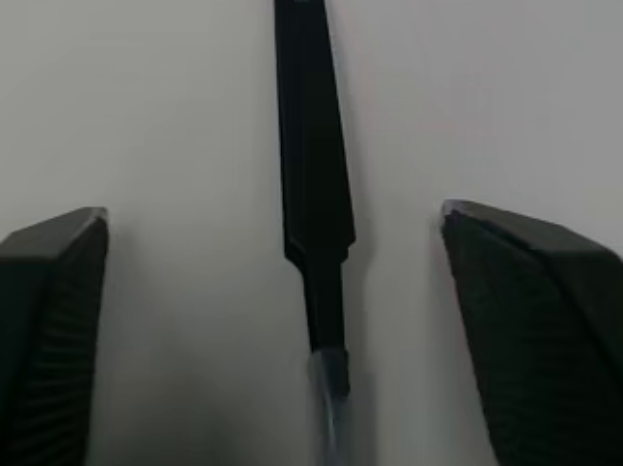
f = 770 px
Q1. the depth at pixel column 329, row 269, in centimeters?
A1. around 9.8 centimeters

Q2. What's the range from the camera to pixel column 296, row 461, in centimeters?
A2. around 8.8 centimeters

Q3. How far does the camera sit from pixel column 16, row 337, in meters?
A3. around 0.062 meters

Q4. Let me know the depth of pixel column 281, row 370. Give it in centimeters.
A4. around 9.4 centimeters

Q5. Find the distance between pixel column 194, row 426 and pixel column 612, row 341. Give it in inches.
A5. around 1.8 inches

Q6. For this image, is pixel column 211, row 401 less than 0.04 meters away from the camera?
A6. no

